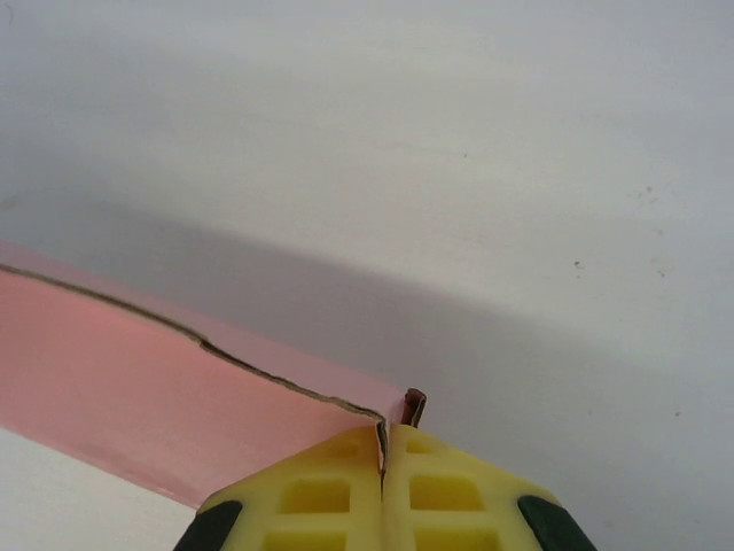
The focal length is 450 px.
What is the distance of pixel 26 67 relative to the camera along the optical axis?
337mm

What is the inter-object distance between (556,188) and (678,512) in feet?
0.57

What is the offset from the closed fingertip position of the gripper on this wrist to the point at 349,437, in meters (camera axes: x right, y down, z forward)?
(-0.005, -0.005, -0.008)

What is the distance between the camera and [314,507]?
74mm

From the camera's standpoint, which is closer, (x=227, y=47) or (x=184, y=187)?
(x=184, y=187)

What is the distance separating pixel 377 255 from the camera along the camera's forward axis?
0.25 m

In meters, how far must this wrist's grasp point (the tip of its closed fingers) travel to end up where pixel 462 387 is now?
0.12

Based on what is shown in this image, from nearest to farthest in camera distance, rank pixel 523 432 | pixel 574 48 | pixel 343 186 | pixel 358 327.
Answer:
1. pixel 523 432
2. pixel 358 327
3. pixel 343 186
4. pixel 574 48

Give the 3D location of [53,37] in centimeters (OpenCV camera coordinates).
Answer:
(-25.4, -19.1, 35.6)

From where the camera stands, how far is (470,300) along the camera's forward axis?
0.23 meters

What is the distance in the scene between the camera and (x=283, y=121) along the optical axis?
301 millimetres

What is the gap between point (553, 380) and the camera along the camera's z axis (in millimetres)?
211

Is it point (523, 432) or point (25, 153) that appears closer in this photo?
point (523, 432)

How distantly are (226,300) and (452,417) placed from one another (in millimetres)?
128

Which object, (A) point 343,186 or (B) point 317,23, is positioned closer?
(A) point 343,186

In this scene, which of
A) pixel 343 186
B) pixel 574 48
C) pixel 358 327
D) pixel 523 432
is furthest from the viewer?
pixel 574 48

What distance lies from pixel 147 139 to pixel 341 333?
192mm

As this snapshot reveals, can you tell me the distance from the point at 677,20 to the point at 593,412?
328mm

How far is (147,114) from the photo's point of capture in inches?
12.11

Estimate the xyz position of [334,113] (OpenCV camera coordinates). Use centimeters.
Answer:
(-2.4, -11.0, 30.4)

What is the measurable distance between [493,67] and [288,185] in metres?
0.18

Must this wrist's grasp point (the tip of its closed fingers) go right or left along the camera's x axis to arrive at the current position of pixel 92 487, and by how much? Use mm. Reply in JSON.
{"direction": "left", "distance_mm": 121}

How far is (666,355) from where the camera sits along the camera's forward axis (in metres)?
0.22

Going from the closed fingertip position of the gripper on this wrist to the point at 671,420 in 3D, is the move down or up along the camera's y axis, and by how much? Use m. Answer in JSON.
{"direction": "down", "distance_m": 0.030}

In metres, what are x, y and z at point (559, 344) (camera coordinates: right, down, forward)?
(0.093, 0.034, 0.219)

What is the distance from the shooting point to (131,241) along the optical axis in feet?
0.84

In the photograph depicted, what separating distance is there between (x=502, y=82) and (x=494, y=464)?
0.25 meters
